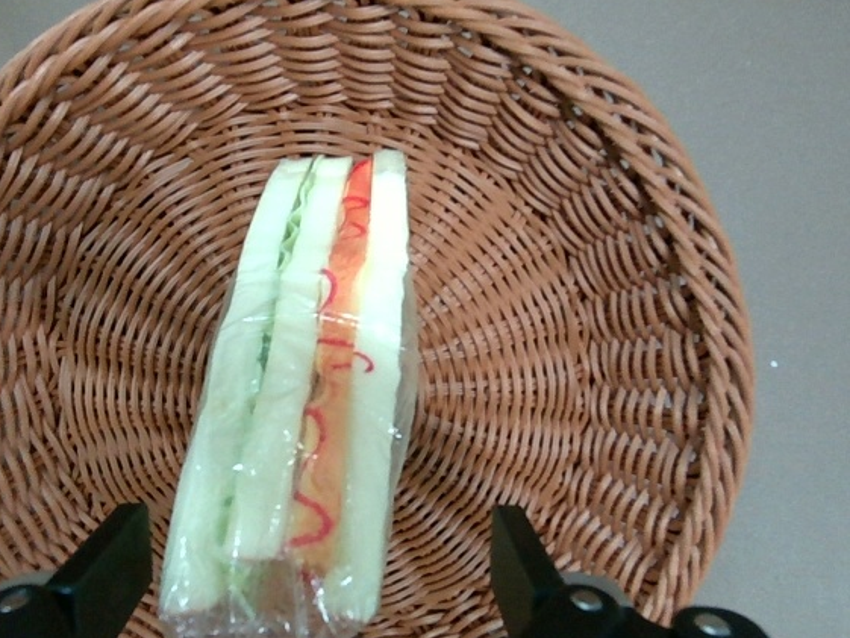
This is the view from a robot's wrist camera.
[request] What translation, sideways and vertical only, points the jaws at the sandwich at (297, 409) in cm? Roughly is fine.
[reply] 1 to the left / 4 up
